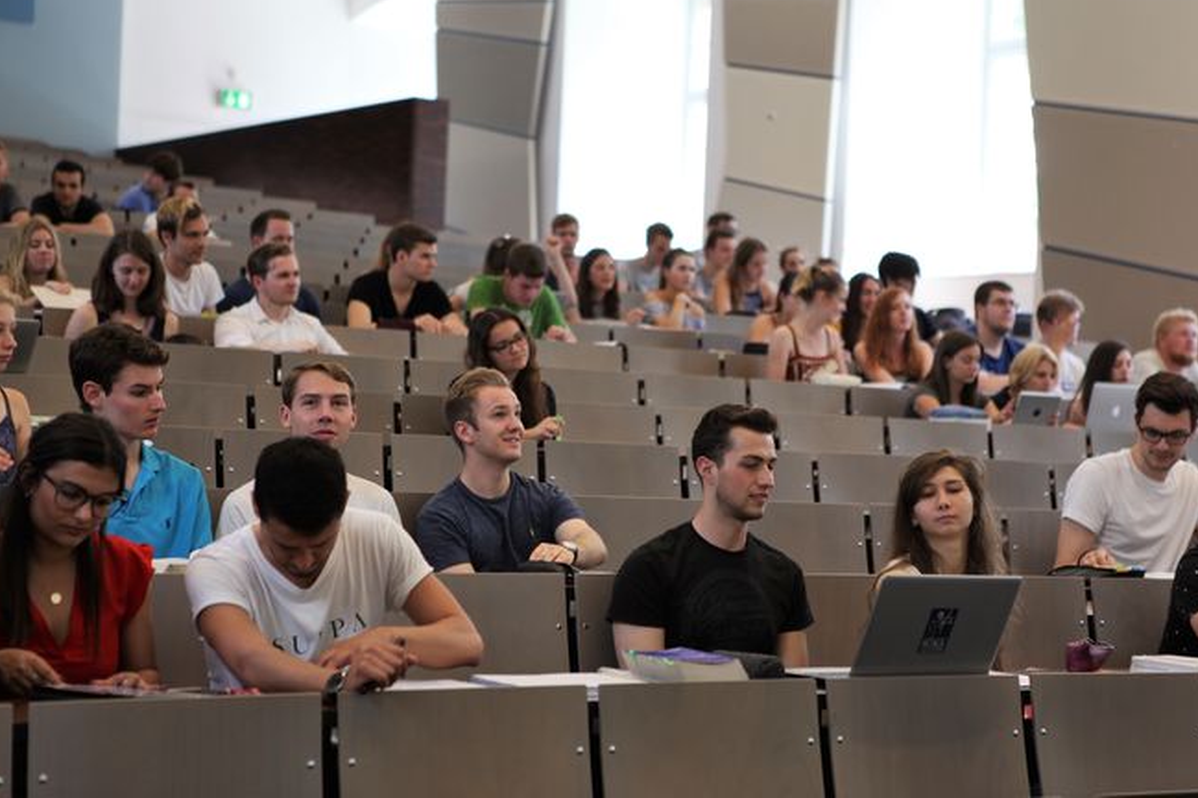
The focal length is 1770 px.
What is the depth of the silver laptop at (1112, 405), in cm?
636.3
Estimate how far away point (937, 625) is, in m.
2.973
